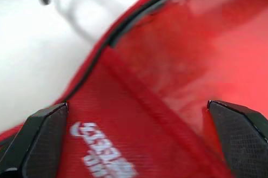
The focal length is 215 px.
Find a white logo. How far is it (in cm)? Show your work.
Location: (102, 159)
Opposite edges: (85, 164), (113, 146)
Apparent span = √((113 − 85)² + (164 − 146)²) = 33 px
Real span ≈ 1.5 cm
Distance = focal length × real span ÷ apparent span = 215 × 1.5 ÷ 33 = 9.8 cm
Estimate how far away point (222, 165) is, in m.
0.09
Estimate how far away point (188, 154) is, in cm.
9.5
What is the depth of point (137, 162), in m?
0.10
